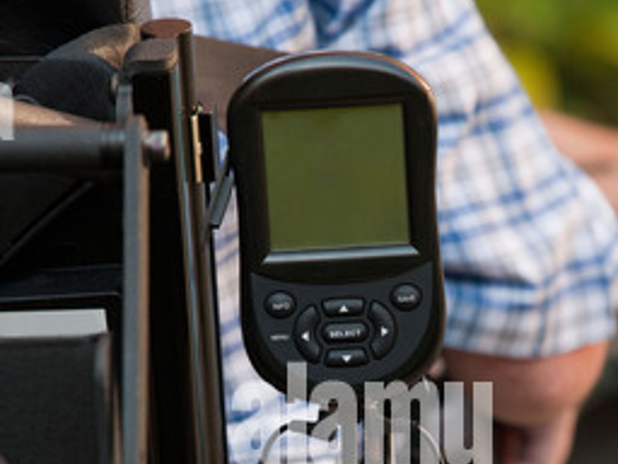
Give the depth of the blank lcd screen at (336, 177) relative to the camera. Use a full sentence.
The depth of the blank lcd screen at (336, 177) is 104.7 cm.
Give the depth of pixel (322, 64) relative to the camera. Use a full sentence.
The depth of pixel (322, 64) is 102.3 cm.
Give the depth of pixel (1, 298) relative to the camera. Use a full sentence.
The depth of pixel (1, 298) is 103.0 cm.
